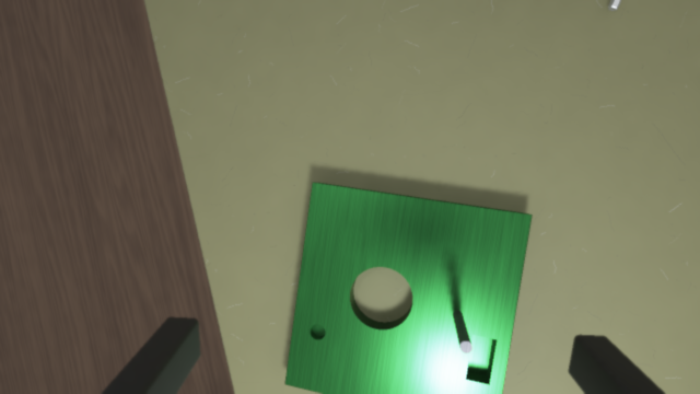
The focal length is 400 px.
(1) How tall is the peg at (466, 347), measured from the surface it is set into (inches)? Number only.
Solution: 2
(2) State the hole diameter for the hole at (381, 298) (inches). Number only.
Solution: 2
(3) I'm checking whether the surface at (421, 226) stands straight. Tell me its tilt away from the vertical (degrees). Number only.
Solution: 90
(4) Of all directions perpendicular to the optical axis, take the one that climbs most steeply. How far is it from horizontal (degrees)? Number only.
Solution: 10
